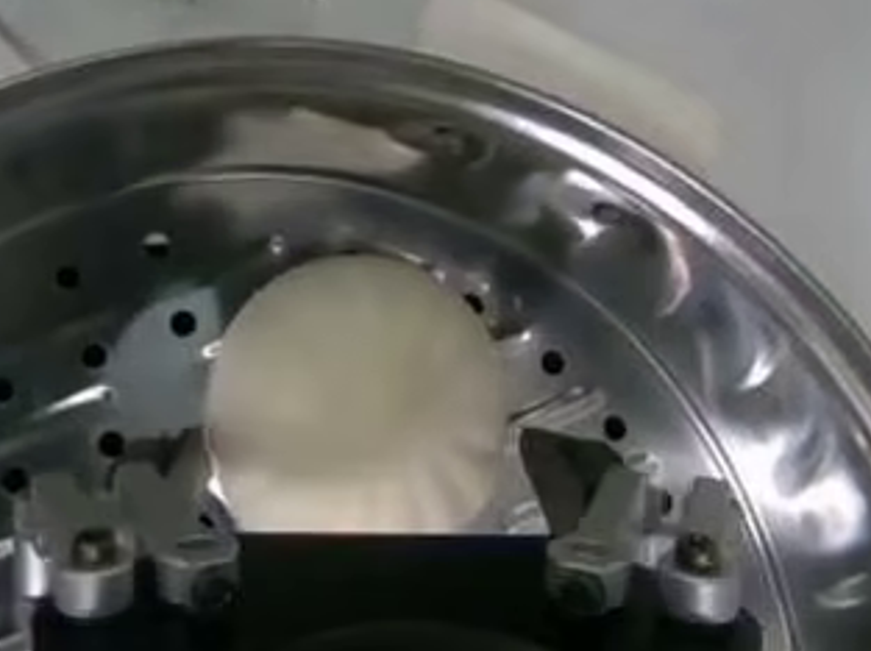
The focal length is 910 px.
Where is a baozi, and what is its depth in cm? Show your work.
Location: (346, 390)
Opposite edges: (207, 393), (513, 393)
Span in pixels = 513 - 207 = 306 px
Real span ≈ 7.3 cm
Distance from the camera = focal length * real span / span in pixels = 910 * 7.3 / 306 = 21.7 cm
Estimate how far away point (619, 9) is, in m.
0.47
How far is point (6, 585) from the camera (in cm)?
22.2
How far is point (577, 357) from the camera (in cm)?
25.3
